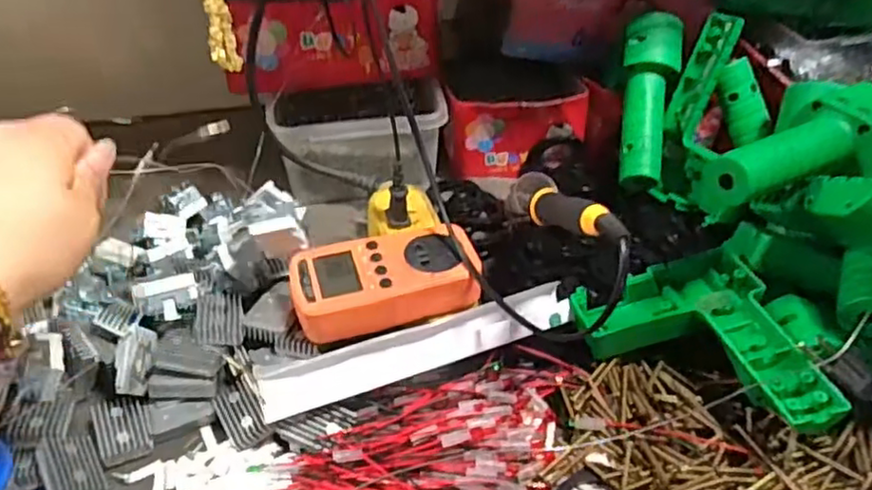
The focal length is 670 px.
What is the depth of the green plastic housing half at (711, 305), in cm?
42.3
